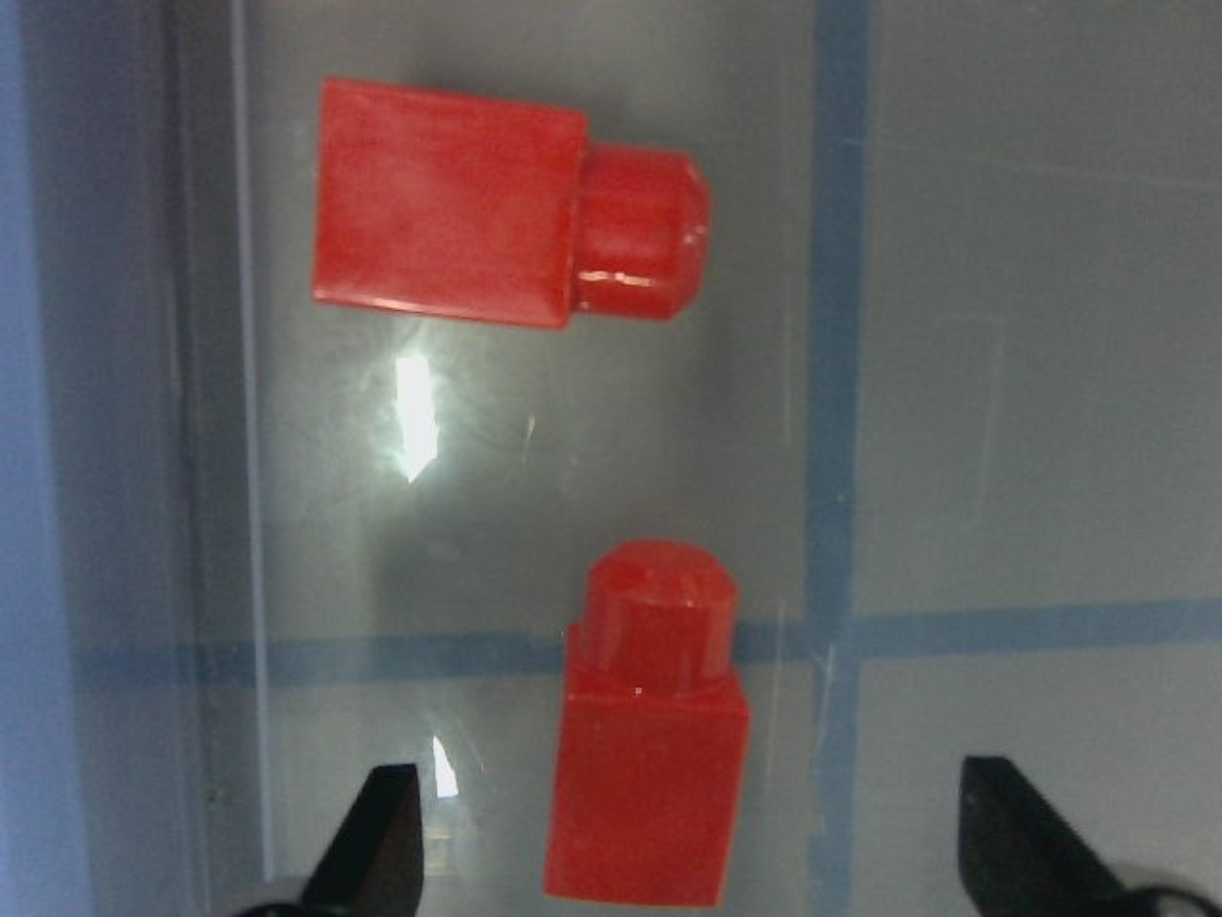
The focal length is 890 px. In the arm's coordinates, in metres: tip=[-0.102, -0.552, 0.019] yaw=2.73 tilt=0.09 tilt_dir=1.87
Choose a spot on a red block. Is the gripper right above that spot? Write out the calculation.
Red block: at (644, 753)
Where the gripper would land: (684, 779)
Offset right in the picture ≈ -0.008 m
Offset up in the picture ≈ 0.012 m
Picture right, in the arm's axes = (cos(yaw), sin(yaw)) = (cos(2.73), sin(2.73)) = (-0.916, 0.400)
Picture up, in the arm's axes = (-sin(yaw), cos(yaw)) = (-0.400, -0.916)
Move = offset right × picture right + offset up × picture up = -0.008 × (-0.916, 0.400) + 0.012 × (-0.400, -0.916) = (0.003, -0.014) m
New position = tip + move = (-0.102, -0.552) + (0.003, -0.014) = (-0.099, -0.566) m
Distance to move = √(0.003² + (-0.014)²) = 0.014 m
Lined up (within 0.02 m)? 0.014 < 0.02, so yes
